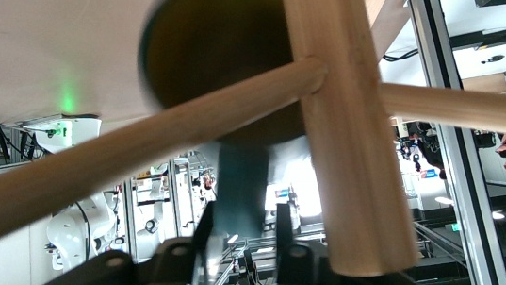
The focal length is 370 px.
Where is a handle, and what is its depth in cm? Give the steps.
Pixel: (239, 180)
Edge pixels: (215, 189), (264, 193)
Apparent size = sqrt((264 - 215)^2 + (193 - 189)^2) = 49 px
Real size: about 1.8 cm
Depth = focal length * real size / apparent size = 370 * 1.8 / 49 = 13.6 cm
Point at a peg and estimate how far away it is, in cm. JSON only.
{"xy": [155, 142], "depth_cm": 7.5}
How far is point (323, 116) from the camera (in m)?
0.098
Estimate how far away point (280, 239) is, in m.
0.129
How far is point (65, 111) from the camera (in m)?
1.095
